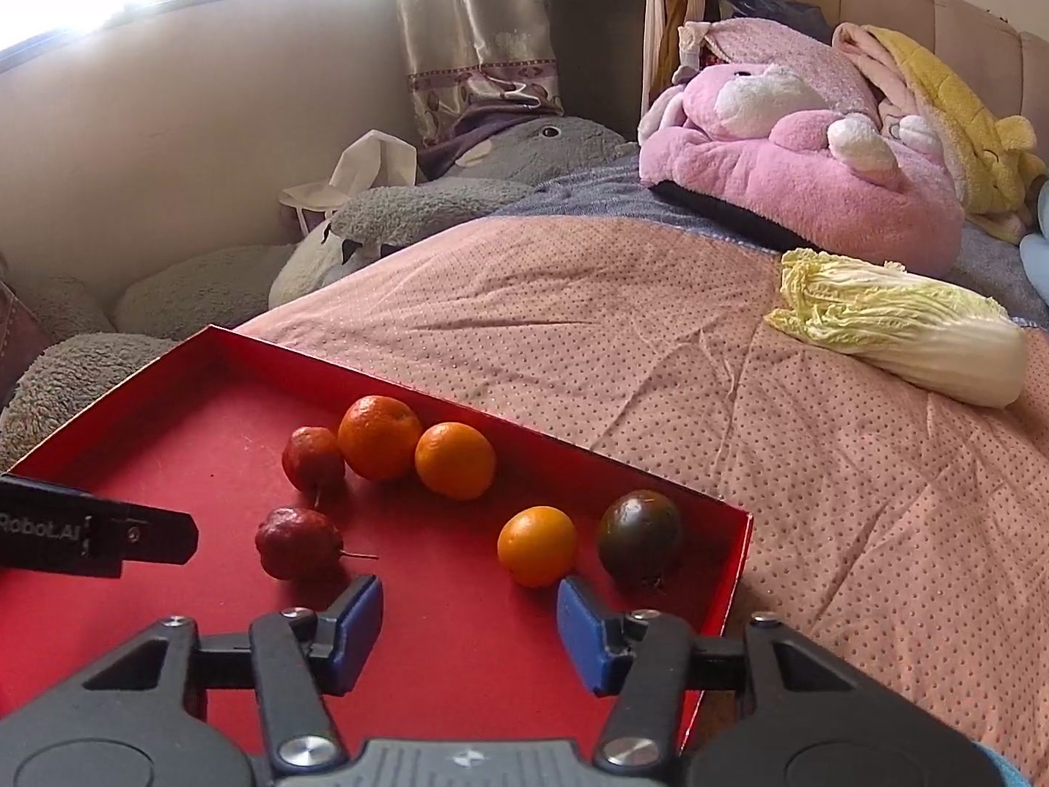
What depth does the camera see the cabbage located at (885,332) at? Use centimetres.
Close to 28.0 cm.
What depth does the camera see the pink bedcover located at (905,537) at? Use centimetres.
Close to 20.2 cm.
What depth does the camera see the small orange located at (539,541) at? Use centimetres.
Close to 20.0 cm.
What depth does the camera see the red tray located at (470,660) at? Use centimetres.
Close to 19.1 cm.
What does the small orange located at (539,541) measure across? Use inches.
Something like 1.2 in.
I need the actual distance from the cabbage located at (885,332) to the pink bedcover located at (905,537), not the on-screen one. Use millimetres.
It's about 159 mm.
